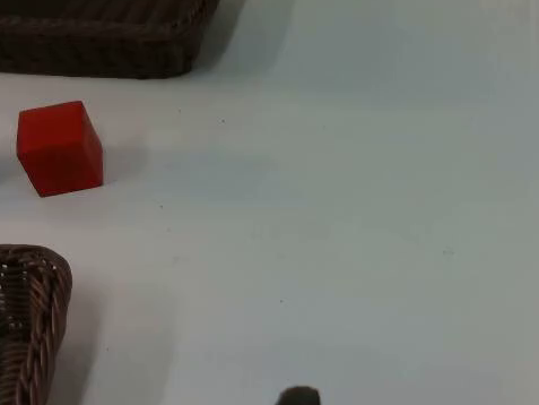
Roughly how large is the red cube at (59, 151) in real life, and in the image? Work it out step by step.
Actual span ≈ 6.5 cm
Edges: (51, 106), (67, 191)
Apparent span = sqrt((67 - 51)^2 + (191 - 106)^2) = 86 px
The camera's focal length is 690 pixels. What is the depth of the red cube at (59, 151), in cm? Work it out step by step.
Distance = focal length * actual span / apparent span = 690 * 6.5 / 86 = 52.2 cm
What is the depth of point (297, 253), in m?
0.499
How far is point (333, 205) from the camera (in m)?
0.528
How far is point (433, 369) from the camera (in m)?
0.435
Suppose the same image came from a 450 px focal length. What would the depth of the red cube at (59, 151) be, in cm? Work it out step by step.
Distance = focal length * actual span / apparent span = 450 * 6.5 / 86 = 34.0 cm
